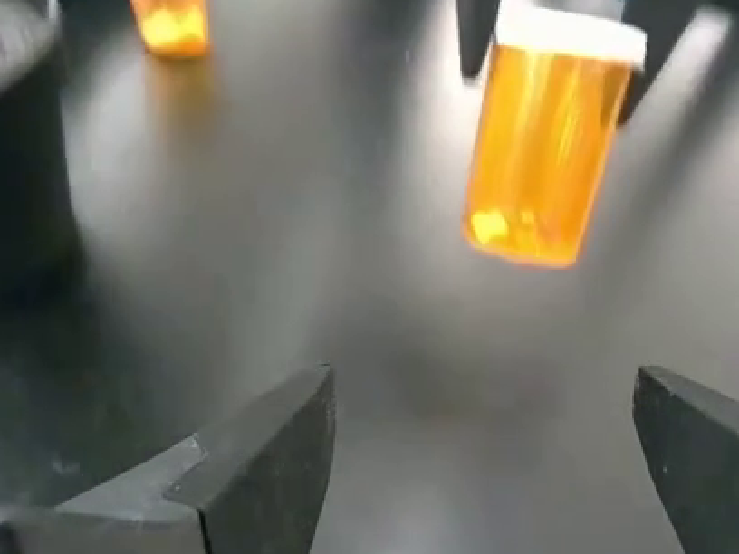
**Question:** Does the camera see the spot at (556, 192) at a greater distance than the spot at (593, 281)?
**Answer:** no

**Question:** Camera distance of the spot at (408, 66)? [mm]
**Answer:** ~382 mm

**Question:** Between the spot at (194, 477) and the spot at (196, 80), which is at greater depth?
**Answer:** the spot at (196, 80)

**Question:** Give the depth of the spot at (535, 129) relative to the camera. [mm]
**Answer:** ~157 mm

**Question:** please estimate depth for the spot at (125, 57)
[mm]
**Answer:** ~353 mm

**Question:** I'd like to know the distance between the spot at (556, 192) and the spot at (535, 129). [mm]
**Answer:** ~20 mm

